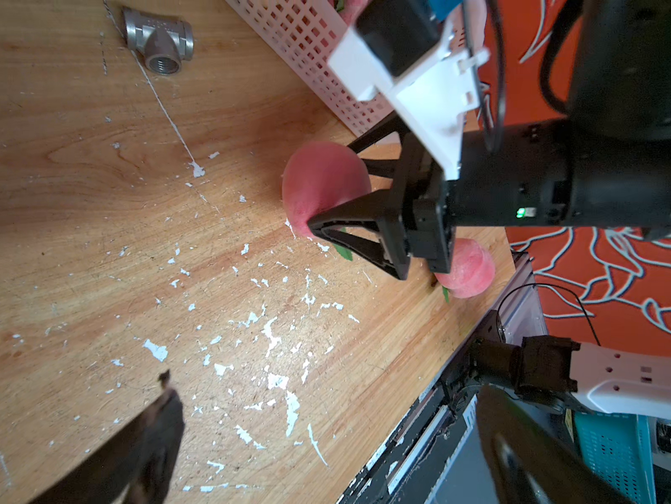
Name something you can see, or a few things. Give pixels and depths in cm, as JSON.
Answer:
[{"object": "pink peach", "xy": [318, 183], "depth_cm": 22.4}]

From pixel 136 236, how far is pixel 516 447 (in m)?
0.243

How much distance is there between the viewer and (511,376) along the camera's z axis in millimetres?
440

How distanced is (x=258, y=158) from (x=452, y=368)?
40.0 cm

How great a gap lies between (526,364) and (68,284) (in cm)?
53.3

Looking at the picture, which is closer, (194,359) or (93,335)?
(93,335)

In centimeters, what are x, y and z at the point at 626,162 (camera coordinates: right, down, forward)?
(13.8, -4.0, 14.1)

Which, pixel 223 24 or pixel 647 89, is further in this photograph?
pixel 223 24

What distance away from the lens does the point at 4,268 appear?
16.2 centimetres

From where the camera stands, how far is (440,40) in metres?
0.107

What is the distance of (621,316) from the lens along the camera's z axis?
607mm

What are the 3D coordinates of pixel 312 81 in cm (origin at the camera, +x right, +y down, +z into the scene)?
(-2.5, -16.8, 29.2)

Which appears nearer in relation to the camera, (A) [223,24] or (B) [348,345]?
(A) [223,24]

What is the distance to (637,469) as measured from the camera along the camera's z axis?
620 millimetres

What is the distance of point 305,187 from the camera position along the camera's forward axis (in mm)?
225

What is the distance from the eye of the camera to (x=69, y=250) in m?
0.181

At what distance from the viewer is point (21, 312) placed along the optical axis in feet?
0.545

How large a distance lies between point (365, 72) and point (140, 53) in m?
0.205
